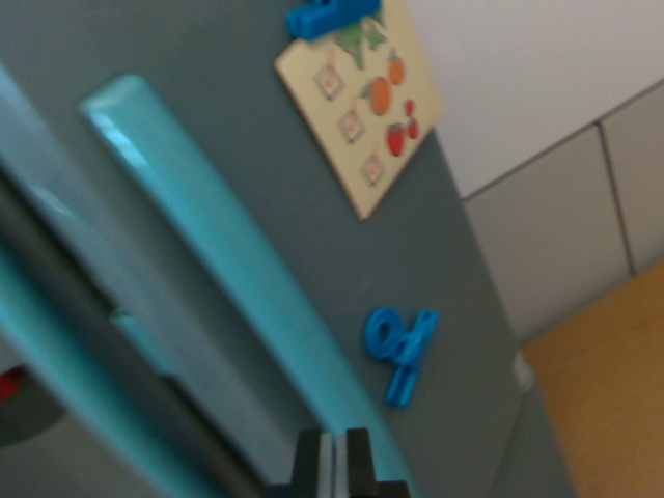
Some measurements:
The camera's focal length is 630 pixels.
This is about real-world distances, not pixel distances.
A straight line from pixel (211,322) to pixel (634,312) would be 21 inches long.
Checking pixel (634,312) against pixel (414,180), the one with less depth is pixel (414,180).
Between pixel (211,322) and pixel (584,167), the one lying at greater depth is pixel (584,167).
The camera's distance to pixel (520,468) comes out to 16 inches.
